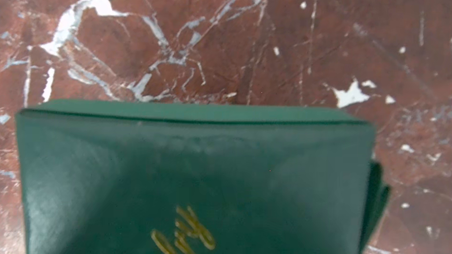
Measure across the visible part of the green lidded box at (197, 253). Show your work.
Real size ≈ 8.1 cm
Opposite edges: (26, 253), (360, 253)
Apparent size = 360 - 26 = 334 px
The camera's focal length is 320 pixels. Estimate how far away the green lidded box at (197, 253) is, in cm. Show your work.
Distance from the camera = focal length × real size / apparent size = 320 × 8.1 / 334 = 7.8 cm
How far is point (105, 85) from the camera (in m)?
0.137
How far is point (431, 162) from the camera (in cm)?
12.6
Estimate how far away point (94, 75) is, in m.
0.137
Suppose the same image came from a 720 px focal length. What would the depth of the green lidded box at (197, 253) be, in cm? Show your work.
Distance from the camera = focal length × real size / apparent size = 720 × 8.1 / 334 = 17.5 cm
